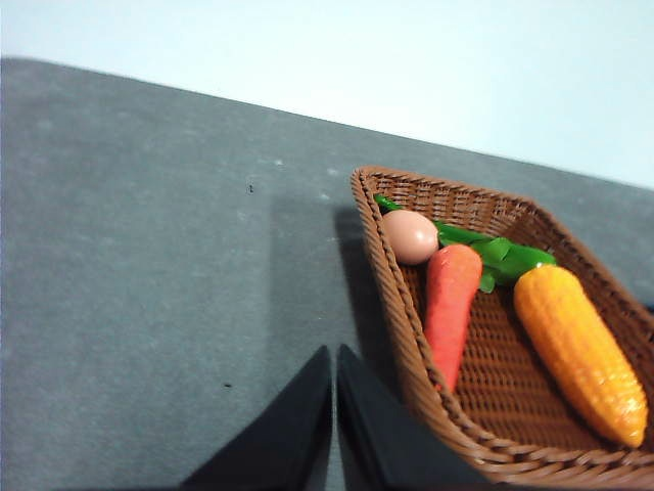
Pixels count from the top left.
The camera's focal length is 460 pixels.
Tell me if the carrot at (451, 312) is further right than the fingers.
yes
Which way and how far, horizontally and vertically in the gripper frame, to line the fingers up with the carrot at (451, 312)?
7.5 cm to the right, 7.6 cm down
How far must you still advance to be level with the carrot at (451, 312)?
~16.5 cm
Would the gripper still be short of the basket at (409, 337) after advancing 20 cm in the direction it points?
no
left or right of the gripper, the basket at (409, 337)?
right
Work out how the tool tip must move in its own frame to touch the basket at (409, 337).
3.7 cm to the right, 5.5 cm down, 10.1 cm forward
